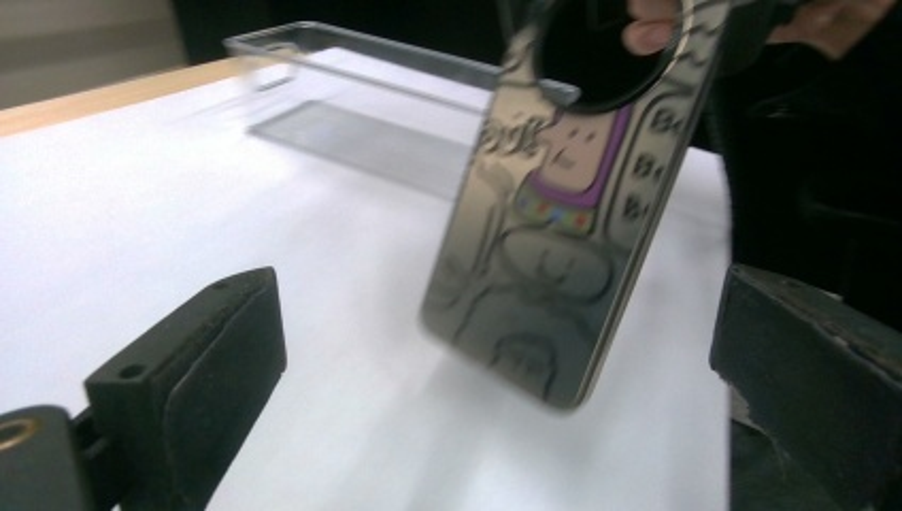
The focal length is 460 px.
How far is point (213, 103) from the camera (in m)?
0.421
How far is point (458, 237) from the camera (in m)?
0.185
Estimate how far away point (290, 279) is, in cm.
25.4
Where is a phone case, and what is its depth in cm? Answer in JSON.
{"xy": [575, 162], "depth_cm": 16.2}
